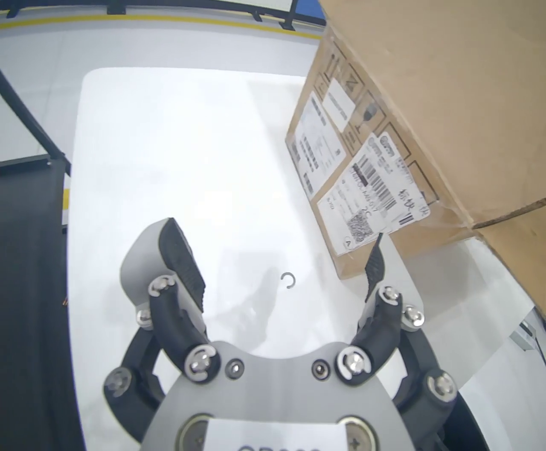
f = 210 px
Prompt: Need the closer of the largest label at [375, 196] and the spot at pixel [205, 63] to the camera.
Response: largest label at [375, 196]

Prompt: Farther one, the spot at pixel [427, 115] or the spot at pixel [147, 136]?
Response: spot at pixel [147, 136]

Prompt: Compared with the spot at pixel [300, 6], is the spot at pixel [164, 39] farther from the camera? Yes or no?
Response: no

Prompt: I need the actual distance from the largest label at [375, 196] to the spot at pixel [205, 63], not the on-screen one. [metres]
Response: 1.710

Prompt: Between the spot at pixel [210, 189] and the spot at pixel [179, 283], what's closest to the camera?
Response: spot at pixel [179, 283]

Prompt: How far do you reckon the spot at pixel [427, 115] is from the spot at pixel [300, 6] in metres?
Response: 2.552

